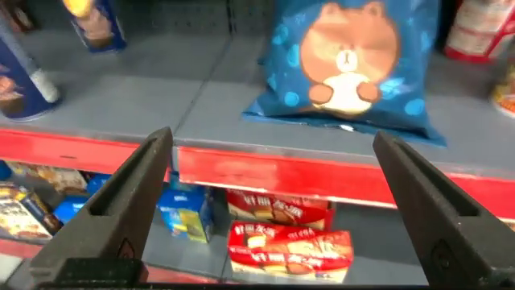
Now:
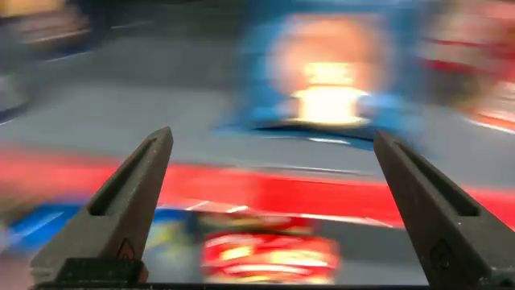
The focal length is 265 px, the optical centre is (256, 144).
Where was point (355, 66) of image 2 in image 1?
[374, 55]
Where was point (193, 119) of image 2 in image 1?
[217, 109]
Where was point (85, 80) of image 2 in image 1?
[116, 75]
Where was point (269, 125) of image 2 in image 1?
[289, 113]
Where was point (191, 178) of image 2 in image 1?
[216, 162]
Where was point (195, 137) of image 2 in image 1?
[220, 125]
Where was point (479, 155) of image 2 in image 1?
[496, 142]
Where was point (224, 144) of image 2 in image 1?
[247, 131]
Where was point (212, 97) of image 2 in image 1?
[234, 89]
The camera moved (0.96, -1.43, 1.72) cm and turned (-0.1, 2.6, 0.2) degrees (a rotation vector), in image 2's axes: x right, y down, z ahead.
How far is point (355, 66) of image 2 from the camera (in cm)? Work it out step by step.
In image 1: (374, 55)
Lens distortion: small
With the camera's turn undone = (374, 55) rotated by (0.1, -2.6, -0.2) degrees = (360, 56)
Parallax in y = 56 - 66 = -10 px
Pixels from centre = 56 - 144 = -88 px
Depth = (focal length × move down - pixels from centre × move ahead) / parallax = (265 × (-1.43) - (-88) × 1.72) / (-10) = (-378.95 - (-151.36)) / (-10) = -227.59 / (-10) = 22.8 cm
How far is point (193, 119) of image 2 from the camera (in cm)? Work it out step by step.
In image 1: (217, 109)
Lens distortion: small
With the camera's turn undone = (217, 109) rotated by (0.1, -2.6, -0.2) degrees = (204, 108)
Parallax in x = 204 - 193 = 11 px
Pixels from centre = 204 - 256 = -52 px
Depth = (focal length × move right - pixels from centre × move ahead) / parallax = (265 × 0.96 - (-52) × 1.72) / 11 = (254.4 - (-89.44)) / 11 = 343.84 / 11 = 31.3 cm
